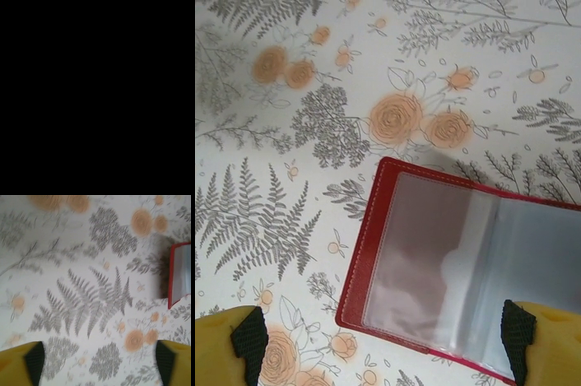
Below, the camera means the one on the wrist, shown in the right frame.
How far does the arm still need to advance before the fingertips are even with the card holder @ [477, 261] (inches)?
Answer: 3.2 in
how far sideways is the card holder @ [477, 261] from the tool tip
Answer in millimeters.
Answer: Right 55 mm
